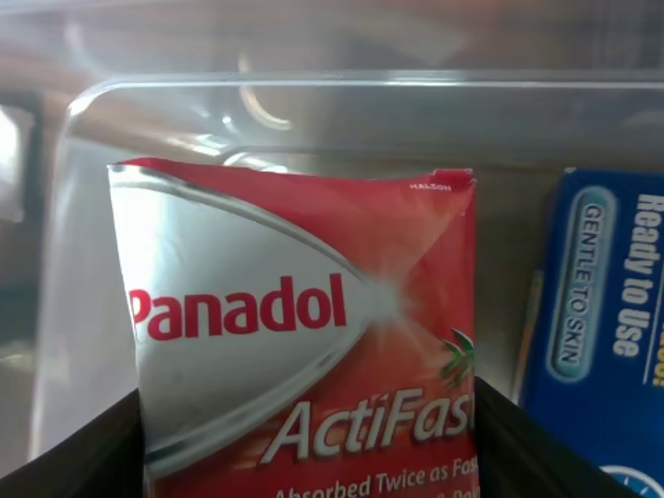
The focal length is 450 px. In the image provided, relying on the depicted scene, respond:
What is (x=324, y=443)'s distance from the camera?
7.3cm

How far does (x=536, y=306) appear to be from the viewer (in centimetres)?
11.7

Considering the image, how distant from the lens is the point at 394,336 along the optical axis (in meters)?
0.08

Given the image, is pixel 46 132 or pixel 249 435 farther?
pixel 46 132

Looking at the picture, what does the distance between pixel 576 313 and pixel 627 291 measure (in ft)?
0.04

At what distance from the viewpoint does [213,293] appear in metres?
0.07

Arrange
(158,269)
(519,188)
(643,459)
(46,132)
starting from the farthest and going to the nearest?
(46,132) > (519,188) > (643,459) > (158,269)

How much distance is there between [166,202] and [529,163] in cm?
11.0

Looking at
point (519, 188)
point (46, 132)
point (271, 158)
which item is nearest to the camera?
point (519, 188)

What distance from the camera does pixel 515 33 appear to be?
0.14m

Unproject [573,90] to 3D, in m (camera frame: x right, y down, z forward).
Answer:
(0.071, -0.047, 0.133)

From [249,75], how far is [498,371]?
5.28 inches

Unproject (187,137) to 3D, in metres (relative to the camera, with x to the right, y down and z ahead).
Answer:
(-0.057, -0.044, 0.175)

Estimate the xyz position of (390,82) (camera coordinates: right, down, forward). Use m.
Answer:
(0.019, -0.056, 0.150)

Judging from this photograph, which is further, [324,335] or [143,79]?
[143,79]

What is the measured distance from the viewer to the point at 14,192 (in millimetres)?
204

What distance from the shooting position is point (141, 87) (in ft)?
0.60

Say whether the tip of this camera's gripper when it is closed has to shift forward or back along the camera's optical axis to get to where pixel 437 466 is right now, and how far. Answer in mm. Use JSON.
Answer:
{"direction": "back", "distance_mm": 17}

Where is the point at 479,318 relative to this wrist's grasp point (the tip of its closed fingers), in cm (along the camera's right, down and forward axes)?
(4.9, -1.3, 4.6)

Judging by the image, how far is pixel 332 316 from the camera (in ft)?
0.24

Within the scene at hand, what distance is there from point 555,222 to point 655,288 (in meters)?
0.03

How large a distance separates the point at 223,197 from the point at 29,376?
19.4 centimetres

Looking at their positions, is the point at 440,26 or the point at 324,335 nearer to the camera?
the point at 324,335

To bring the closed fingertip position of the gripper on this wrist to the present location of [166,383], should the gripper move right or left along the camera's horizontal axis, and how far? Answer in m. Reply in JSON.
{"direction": "left", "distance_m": 0.023}

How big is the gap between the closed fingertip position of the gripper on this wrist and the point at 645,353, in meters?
0.08

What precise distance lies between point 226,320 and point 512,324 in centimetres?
9.9

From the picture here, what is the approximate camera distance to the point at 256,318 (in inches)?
2.84
